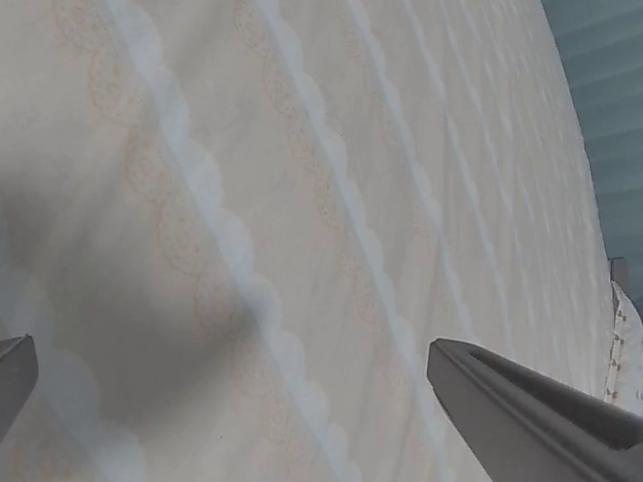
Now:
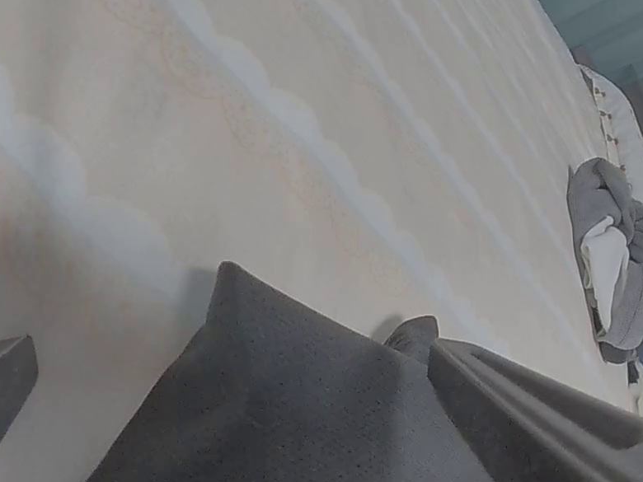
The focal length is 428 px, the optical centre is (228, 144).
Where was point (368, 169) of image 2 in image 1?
[450, 455]
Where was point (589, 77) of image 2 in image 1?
[617, 295]
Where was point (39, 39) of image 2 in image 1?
[358, 418]
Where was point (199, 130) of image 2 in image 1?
[397, 453]
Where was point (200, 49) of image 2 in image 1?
[410, 402]
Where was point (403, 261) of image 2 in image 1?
out of view
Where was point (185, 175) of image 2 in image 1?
[386, 479]
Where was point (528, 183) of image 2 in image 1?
hidden
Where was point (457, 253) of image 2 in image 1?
out of view
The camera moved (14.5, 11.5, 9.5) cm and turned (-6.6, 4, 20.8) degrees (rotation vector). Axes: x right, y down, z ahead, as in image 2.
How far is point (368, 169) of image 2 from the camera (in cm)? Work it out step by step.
In image 1: (450, 455)
Lens distortion: too large to triangulate
Depth by eye ≈ 18.1 cm
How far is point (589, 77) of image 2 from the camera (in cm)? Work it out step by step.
In image 1: (617, 295)
Lens distortion: too large to triangulate
Depth by eye ≈ 106.9 cm
